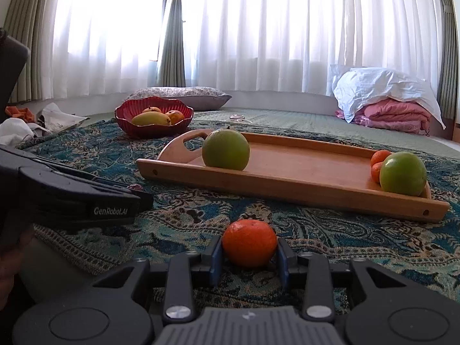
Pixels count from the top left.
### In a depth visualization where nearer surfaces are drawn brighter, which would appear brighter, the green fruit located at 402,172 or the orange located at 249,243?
The orange

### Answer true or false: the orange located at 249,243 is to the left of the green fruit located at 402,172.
True

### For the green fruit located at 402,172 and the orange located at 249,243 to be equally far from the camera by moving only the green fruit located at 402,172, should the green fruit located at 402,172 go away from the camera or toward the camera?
Toward the camera

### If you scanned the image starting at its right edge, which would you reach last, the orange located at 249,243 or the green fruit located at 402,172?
The orange

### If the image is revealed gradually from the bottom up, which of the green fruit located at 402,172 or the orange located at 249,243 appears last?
The green fruit

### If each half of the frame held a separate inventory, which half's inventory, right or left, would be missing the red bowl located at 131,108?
Right

